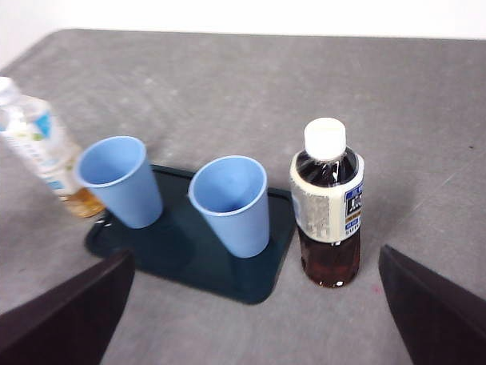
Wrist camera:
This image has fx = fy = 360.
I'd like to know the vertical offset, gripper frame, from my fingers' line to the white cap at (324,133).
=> Approximately 0.1 in up.
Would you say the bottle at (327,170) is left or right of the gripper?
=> My answer: right.
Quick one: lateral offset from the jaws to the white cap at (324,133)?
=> Maybe 1.9 in to the right.
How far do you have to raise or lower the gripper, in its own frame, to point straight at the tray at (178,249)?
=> The gripper should go 7.2 in down.
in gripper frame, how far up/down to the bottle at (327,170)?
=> You'd move 1.1 in down.
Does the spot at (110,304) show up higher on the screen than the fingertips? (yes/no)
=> No.
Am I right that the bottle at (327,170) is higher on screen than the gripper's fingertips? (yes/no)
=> Yes.
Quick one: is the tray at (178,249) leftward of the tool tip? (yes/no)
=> yes
